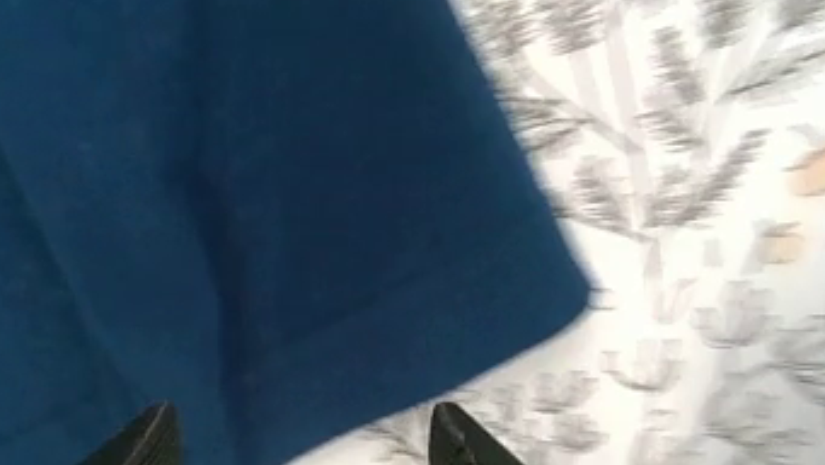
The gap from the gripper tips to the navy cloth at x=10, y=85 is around 9.1 cm.
